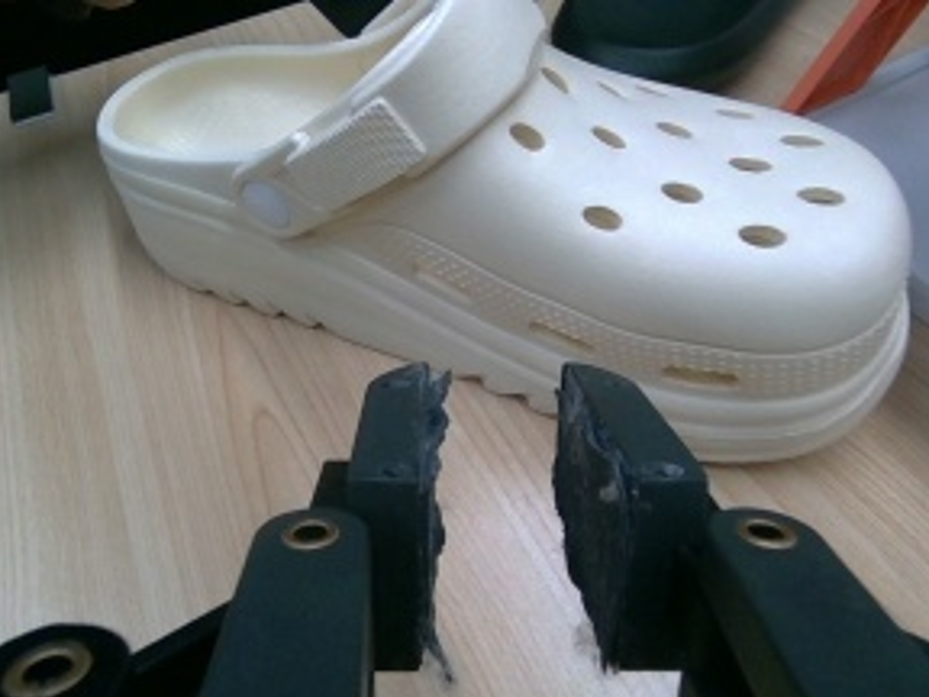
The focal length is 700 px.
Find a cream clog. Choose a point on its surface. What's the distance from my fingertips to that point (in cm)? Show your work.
Where the fingertips would meet: at (495, 427), depth ~ 11.2 cm
Cream clog: at (501, 208), depth ~ 17.2 cm
Ahead = object depth - fingertip depth = 17.2 - 11.2 = 6.0 cm
Right of the fingertips ~ 0.6 cm
Down from the fingertips ~ -5.0 cm
Total distance = sqrt(ahead**2 + right**2 + down**2) = sqrt(6.0**2 + 0.6**2 + (-5.0)**2) = 7.8 cm
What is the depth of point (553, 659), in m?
0.169
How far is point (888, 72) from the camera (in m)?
0.282
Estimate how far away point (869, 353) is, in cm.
16.9
